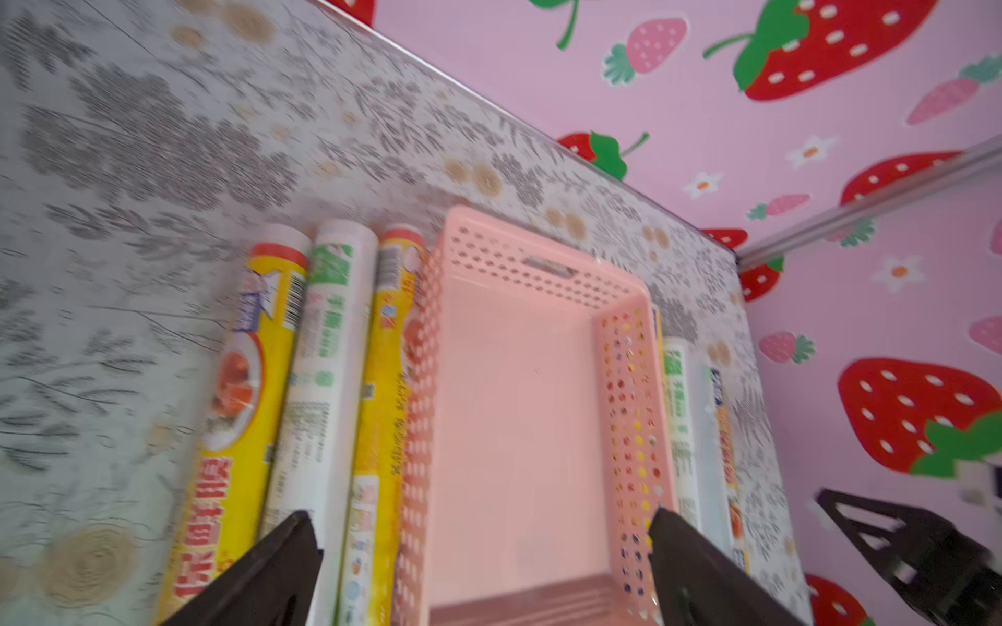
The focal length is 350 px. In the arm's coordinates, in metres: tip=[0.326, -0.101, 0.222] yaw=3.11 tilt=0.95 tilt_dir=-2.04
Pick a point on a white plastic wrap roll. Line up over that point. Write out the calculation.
White plastic wrap roll: at (311, 472)
Where the gripper would land: (357, 488)
Error right in the image ≈ -0.031 m
Error up in the image ≈ 0.010 m
Image right, in the arm's axes = (cos(yaw), sin(yaw)) = (cos(3.11), sin(3.11)) = (-1.000, 0.032)
Image up, in the arm's axes = (-sin(yaw), cos(yaw)) = (-0.032, -1.000)
Move = error right × image right + error up × image up = -0.031 × (-1.000, 0.032) + 0.010 × (-0.032, -1.000) = (0.031, -0.011) m
Target = tip + move = (0.326, -0.101) + (0.031, -0.011) = (0.357, -0.112) m
Distance to move = √(0.031² + (-0.011)²) = 0.033 m
Lined up before moving (within 0.02 m)? 0.033 ≥ 0.02, so no
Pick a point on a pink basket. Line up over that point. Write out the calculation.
Pink basket: at (537, 468)
Where the gripper would land: (357, 488)
Error right in the image ≈ 0.178 m
Error up in the image ≈ 0.011 m
Image right, in the arm's axes = (cos(yaw), sin(yaw)) = (cos(3.11), sin(3.11)) = (-1.000, 0.032)
Image up, in the arm's axes = (-sin(yaw), cos(yaw)) = (-0.032, -1.000)
Move = error right × image right + error up × image up = 0.178 × (-1.000, 0.032) + 0.011 × (-0.032, -1.000) = (-0.178, -0.005) m
Target = tip + move = (0.326, -0.101) + (-0.178, -0.005) = (0.148, -0.106) m
Distance to move = √((-0.178)² + (-0.005)²) = 0.178 m
Lined up before moving (within 0.02 m)? 0.178 ≥ 0.02, so no
